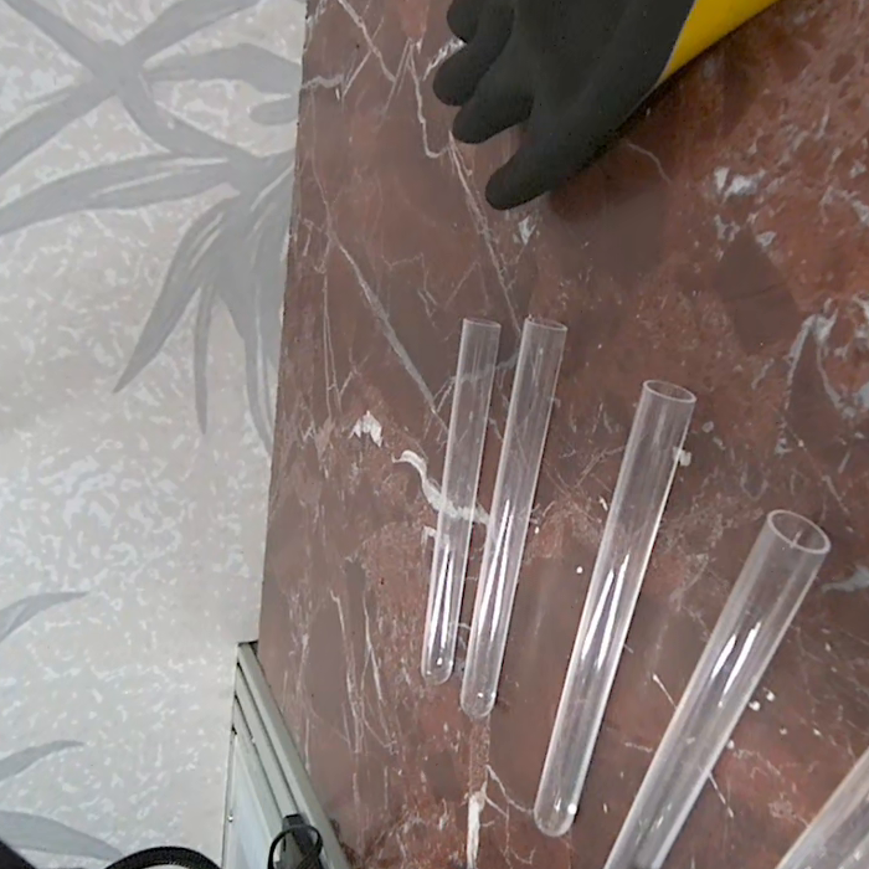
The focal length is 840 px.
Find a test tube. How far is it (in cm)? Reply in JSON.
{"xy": [540, 338], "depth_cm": 29.3}
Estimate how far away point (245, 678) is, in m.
0.721
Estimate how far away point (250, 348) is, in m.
0.693
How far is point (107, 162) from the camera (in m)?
0.620
